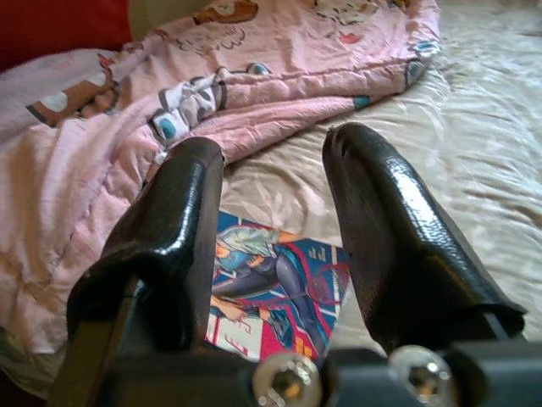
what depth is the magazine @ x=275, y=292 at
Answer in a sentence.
The range from the camera to the magazine @ x=275, y=292 is 35.4 cm.
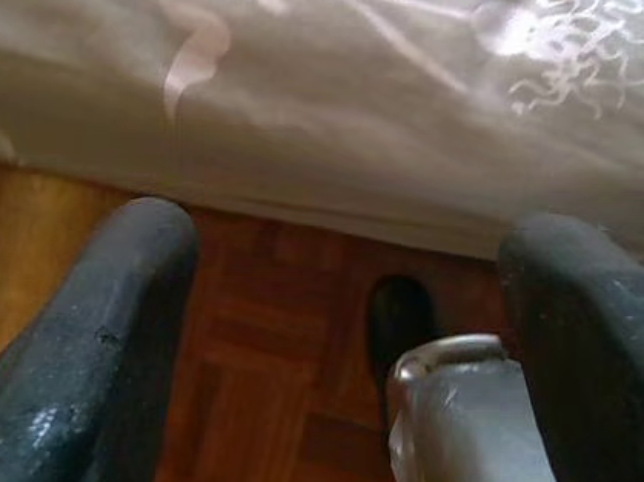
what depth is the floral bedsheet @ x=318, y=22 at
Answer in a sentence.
The range from the camera to the floral bedsheet @ x=318, y=22 is 25.6 cm.
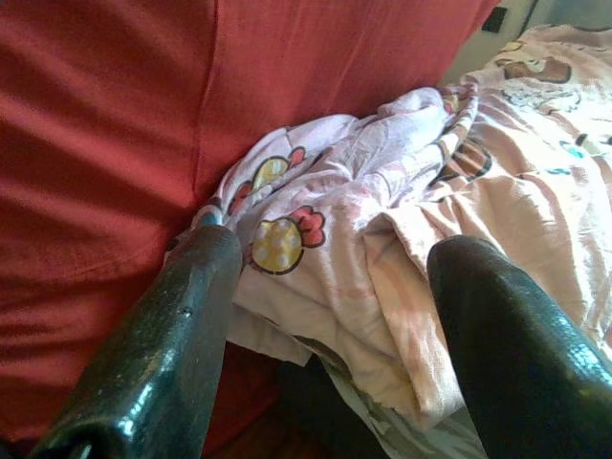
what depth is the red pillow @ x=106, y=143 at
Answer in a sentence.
The range from the camera to the red pillow @ x=106, y=143 is 29.5 cm.
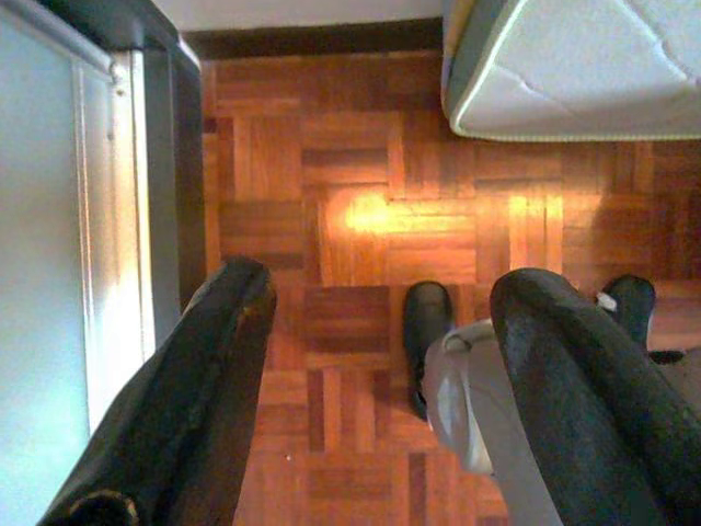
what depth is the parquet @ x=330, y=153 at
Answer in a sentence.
The range from the camera to the parquet @ x=330, y=153 is 65.7 cm.
